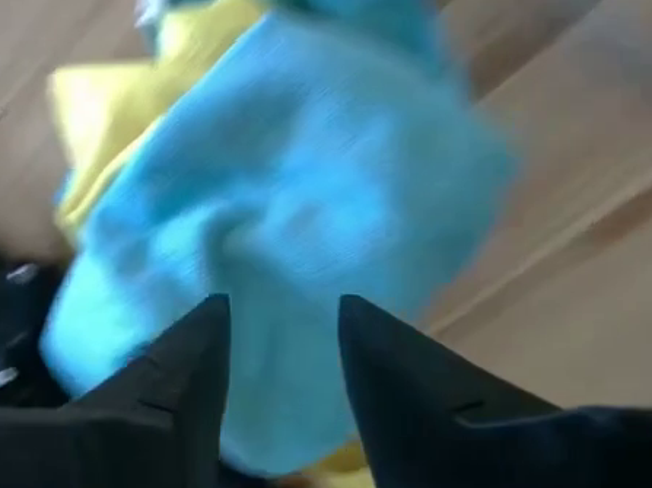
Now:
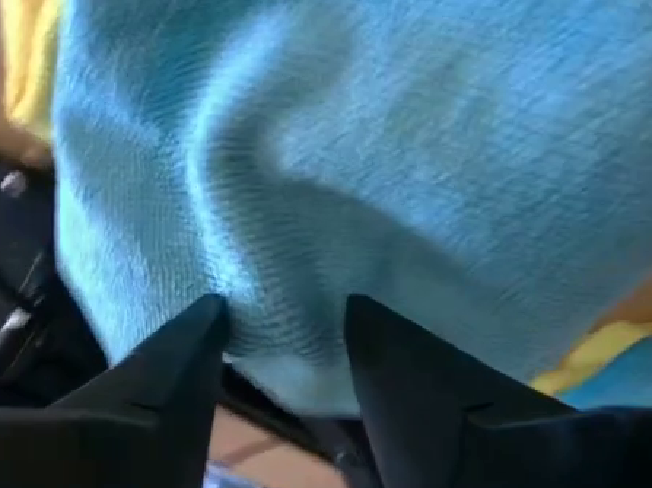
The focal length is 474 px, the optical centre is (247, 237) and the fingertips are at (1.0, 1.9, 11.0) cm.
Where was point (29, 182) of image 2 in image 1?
[32, 276]
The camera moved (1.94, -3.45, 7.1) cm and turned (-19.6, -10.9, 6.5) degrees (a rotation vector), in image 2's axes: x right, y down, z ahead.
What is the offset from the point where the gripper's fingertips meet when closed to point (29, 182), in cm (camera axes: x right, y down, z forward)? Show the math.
In image 1: (32, 276)
Lens distortion: small
With the camera's turn undone = (32, 276) rotated by (19.6, 10.9, -6.5) degrees = (127, 132)
Parallax in x = 127 - 29 = 98 px
Pixels from centre = 127 - 247 = -120 px
Depth = (focal length × move right - pixels from centre × move ahead) / parallax = (474 × 1.94 - (-120) × 7.1) / 98 = (919.56 - (-852)) / 98 = 1771.56 / 98 = 18.1 cm
Right of the camera = (x - centre x) × depth / focal length = (29 - 247) × 18.1 / 474 = -8.3 cm
Down from the camera = (y - centre y) × depth / focal length = (182 - 237) × 18.1 / 474 = -2.1 cm
From the fingertips = (right, down, depth) - fingertips = (-8.3, -2.1, 18.1) - (1.0, 1.9, 11.0) = (-9.3, -4.0, 7.1) cm
Between the fingers? no
